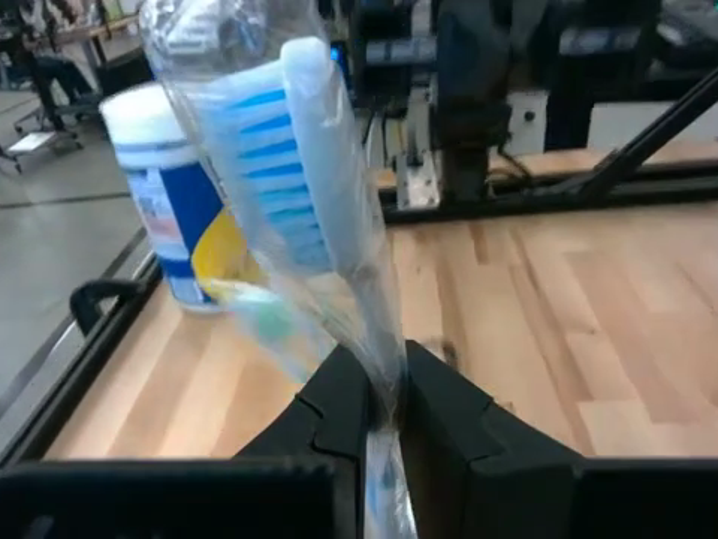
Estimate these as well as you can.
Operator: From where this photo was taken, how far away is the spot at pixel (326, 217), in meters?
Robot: 0.082 meters.
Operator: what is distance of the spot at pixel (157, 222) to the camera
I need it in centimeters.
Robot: 44.8 centimeters.
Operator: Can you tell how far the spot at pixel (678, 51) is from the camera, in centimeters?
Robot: 81.2 centimeters.
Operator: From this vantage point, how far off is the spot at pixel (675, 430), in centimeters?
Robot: 34.3 centimeters.
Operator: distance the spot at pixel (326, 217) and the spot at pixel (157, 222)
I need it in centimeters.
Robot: 41.1 centimeters.
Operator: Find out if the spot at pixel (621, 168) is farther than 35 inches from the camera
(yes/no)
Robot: No.
